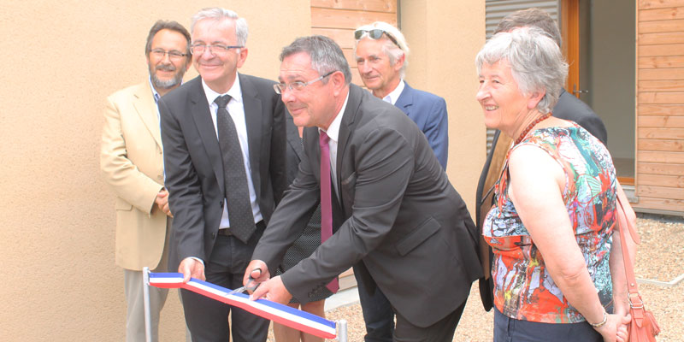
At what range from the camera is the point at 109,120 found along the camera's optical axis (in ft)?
12.0

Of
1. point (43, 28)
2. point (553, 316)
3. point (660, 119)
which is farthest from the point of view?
point (660, 119)

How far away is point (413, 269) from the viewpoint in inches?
101

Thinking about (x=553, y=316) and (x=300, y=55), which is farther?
(x=300, y=55)

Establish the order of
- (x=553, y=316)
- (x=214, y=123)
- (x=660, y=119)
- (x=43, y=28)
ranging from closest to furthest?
(x=553, y=316)
(x=214, y=123)
(x=43, y=28)
(x=660, y=119)

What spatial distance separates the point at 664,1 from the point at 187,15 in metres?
6.73

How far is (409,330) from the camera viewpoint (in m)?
2.62

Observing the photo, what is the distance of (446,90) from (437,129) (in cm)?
292

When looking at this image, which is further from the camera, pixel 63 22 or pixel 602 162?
pixel 63 22

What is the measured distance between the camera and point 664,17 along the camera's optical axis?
8.41 meters

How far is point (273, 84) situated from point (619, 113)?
38.8 ft

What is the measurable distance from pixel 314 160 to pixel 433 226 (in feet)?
1.94

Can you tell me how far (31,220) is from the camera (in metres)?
3.76

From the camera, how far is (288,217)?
280 cm

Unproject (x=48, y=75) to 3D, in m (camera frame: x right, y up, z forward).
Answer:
(-1.75, 0.57, 3.79)

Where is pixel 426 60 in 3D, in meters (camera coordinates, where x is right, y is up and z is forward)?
(0.84, 1.10, 6.31)

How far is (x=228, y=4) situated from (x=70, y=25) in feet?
3.89

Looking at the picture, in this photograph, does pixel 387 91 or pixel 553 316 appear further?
pixel 387 91

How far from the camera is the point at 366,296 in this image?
147 inches

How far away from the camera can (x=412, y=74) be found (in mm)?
6367

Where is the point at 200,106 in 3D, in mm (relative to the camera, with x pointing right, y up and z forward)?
(-660, 301, 2965)

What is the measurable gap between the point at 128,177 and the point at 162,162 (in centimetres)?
23

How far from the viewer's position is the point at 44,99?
378 cm
